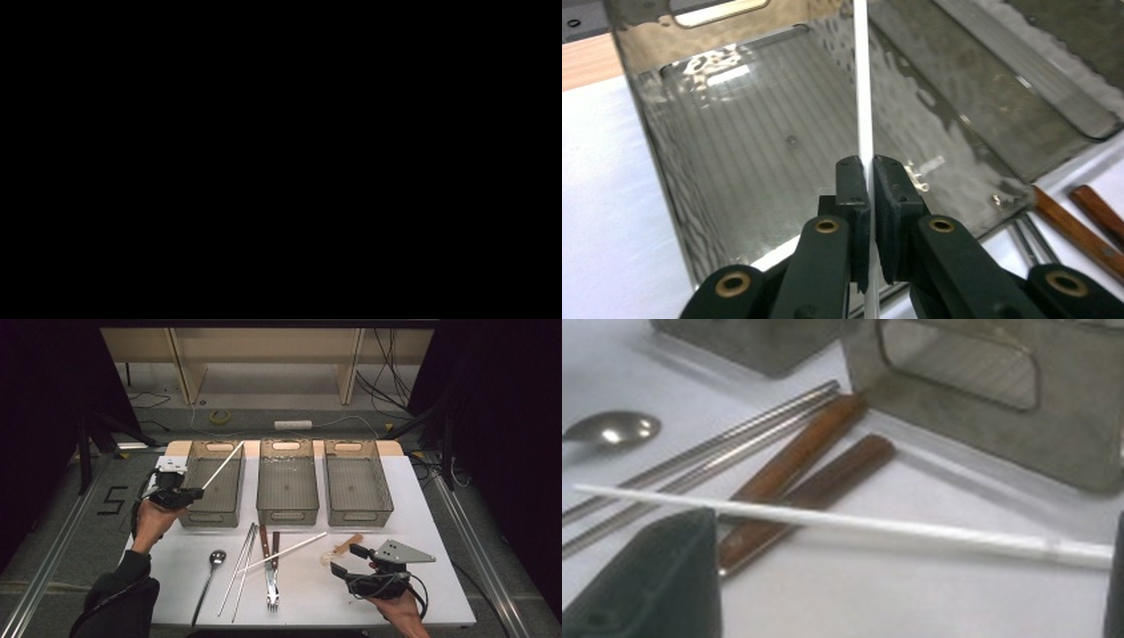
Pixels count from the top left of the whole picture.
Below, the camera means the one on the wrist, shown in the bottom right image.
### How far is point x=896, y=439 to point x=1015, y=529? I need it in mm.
82

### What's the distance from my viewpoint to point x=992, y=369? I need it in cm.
25.8

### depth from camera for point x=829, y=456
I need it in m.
0.310

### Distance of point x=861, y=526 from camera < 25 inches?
Yes.

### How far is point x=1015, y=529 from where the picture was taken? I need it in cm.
25.3

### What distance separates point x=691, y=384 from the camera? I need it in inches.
15.6

